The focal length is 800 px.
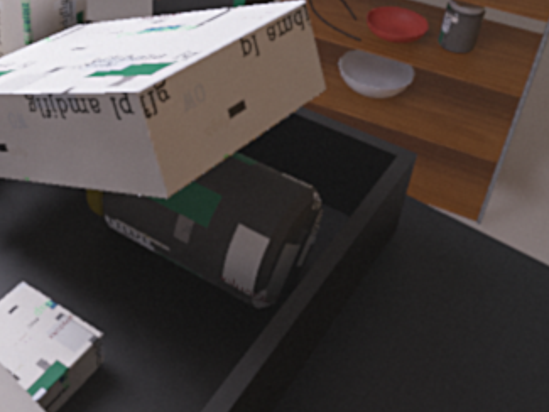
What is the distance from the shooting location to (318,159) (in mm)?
613

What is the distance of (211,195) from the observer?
1.670ft

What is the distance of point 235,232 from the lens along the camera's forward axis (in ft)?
1.64

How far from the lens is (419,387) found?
52.9 cm

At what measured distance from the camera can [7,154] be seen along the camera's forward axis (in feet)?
1.57

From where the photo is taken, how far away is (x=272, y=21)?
0.46 metres

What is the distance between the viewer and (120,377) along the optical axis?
49.8 centimetres

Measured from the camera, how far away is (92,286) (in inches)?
21.48

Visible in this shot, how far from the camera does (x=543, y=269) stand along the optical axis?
61.9cm
